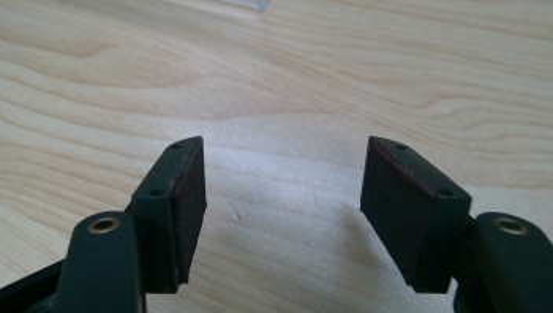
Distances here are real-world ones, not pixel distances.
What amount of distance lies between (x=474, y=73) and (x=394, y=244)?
0.101 meters

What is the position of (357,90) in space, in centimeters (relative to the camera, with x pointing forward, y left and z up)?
(14.6, -3.4, 2.8)

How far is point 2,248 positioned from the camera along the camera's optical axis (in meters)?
0.116

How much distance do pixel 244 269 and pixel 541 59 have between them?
152mm

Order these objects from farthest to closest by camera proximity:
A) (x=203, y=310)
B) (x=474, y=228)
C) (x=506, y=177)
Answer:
(x=506, y=177)
(x=203, y=310)
(x=474, y=228)

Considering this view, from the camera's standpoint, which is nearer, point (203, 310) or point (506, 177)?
point (203, 310)

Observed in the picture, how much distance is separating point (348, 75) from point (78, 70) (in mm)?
125

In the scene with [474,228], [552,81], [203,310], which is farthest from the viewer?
[552,81]

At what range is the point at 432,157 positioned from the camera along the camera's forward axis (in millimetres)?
131

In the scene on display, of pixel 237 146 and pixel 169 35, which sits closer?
pixel 237 146

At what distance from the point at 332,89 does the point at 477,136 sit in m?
0.058

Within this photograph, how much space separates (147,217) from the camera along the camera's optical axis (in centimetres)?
6.9

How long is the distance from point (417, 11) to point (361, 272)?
0.421 ft

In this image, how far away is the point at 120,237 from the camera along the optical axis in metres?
0.062

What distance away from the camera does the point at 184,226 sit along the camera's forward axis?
77 millimetres

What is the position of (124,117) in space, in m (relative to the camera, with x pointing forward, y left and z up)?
(0.143, 0.065, 0.017)

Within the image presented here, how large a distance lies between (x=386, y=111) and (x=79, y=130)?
127 millimetres

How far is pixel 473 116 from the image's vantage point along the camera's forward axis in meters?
0.139

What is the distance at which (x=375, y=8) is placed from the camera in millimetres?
171

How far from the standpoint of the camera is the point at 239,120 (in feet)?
0.460

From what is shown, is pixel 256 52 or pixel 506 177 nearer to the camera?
pixel 506 177

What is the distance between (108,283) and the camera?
52 mm

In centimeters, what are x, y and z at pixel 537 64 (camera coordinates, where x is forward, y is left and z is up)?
(15.1, -11.1, 3.9)
